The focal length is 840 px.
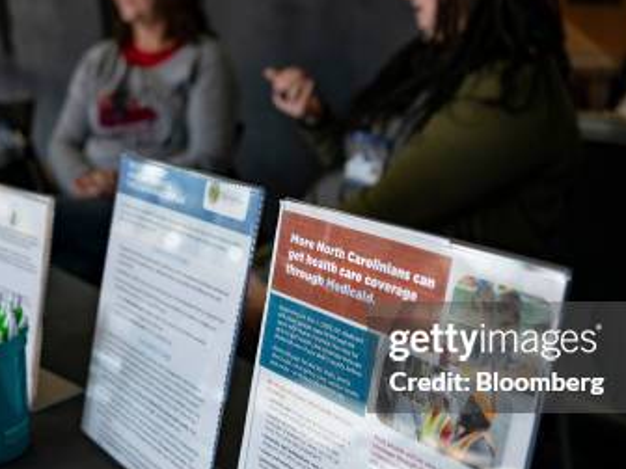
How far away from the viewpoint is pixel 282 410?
75cm

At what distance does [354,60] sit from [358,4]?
215 millimetres

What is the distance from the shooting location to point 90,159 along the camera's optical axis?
2.69 meters

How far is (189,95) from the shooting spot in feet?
8.59

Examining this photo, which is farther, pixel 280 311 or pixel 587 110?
pixel 587 110

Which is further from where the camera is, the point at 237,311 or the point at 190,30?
the point at 190,30

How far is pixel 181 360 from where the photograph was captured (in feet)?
2.79

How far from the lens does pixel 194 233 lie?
84 cm

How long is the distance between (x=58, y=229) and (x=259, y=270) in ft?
3.39

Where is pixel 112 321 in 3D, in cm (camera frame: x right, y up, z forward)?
(-23, -10, 96)

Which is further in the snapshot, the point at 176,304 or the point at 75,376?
the point at 75,376

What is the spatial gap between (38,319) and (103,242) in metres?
1.61

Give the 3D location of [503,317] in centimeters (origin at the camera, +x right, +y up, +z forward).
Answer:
(13, -6, 59)

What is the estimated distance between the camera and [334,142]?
2.21 m

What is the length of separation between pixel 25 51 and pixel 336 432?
660cm

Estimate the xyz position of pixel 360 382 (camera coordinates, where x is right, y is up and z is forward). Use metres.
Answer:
(0.04, -0.12, 0.69)

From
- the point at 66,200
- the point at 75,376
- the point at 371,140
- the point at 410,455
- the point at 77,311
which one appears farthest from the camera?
the point at 66,200

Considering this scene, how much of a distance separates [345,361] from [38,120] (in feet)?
21.0

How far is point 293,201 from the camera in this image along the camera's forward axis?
0.77 meters

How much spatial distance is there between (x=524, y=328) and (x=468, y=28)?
1.28 metres

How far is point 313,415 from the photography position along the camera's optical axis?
2.37 ft

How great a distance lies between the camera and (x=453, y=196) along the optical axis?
66.9 inches

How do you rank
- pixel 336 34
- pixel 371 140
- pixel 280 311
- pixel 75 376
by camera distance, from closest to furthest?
1. pixel 280 311
2. pixel 75 376
3. pixel 371 140
4. pixel 336 34
